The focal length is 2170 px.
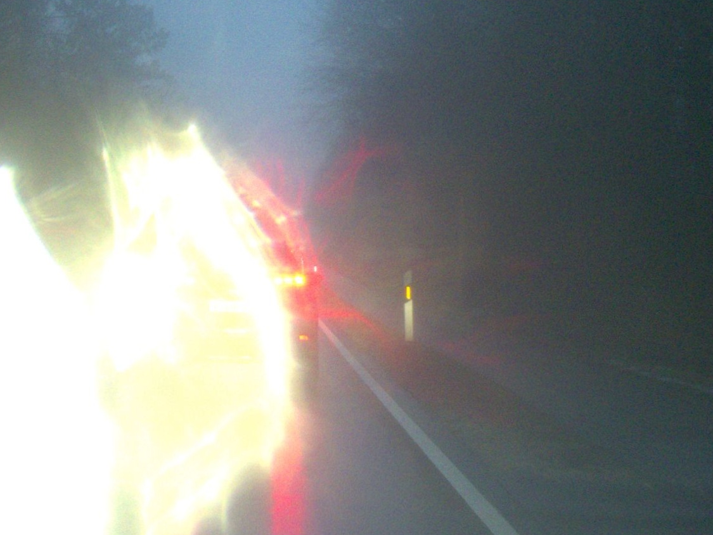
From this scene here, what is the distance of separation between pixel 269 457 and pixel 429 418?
11.2ft

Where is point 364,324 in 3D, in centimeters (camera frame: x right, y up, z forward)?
(7, -56, 2165)

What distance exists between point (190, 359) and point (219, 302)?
0.66m

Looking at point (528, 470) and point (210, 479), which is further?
point (210, 479)

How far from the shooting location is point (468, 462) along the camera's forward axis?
48.4 ft

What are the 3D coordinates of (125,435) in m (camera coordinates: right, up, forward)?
(-2.28, -1.64, 21.37)

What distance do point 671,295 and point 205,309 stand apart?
2436cm

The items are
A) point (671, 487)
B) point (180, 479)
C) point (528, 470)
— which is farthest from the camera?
point (180, 479)

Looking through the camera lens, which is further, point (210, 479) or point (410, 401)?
point (210, 479)

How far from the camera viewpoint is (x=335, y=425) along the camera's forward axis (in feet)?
70.6

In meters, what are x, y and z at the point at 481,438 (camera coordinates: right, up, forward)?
(1.01, -1.37, 17.57)

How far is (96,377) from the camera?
838 inches

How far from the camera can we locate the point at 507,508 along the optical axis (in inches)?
489

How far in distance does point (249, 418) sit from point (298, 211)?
211 centimetres

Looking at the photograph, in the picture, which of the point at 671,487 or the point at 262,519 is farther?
the point at 262,519

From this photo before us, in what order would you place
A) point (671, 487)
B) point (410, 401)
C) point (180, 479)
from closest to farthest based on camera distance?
1. point (671, 487)
2. point (410, 401)
3. point (180, 479)

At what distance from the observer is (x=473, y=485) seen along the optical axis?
1374cm

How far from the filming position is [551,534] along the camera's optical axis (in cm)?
1078

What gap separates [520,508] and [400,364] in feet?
32.6

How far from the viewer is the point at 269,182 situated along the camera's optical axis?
2139 cm

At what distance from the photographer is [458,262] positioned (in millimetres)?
32866

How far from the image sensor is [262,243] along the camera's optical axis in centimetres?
2174

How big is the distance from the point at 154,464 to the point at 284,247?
8.17ft
